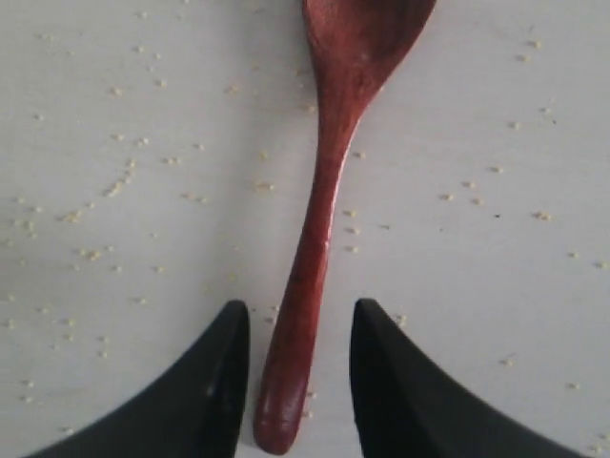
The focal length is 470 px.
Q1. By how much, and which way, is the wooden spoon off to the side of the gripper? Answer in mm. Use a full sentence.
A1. In the left-right direction, the wooden spoon is displaced from the claw by 18 millimetres right.

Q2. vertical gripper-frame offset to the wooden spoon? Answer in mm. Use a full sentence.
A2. Viewed through the wrist-mounted camera, the wooden spoon is displaced vertically from the gripper's boresight by 70 millimetres up.

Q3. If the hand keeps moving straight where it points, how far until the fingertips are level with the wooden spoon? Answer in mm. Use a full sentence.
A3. The forward distance from the fingertips along the approach axis to the wooden spoon is 50 millimetres.

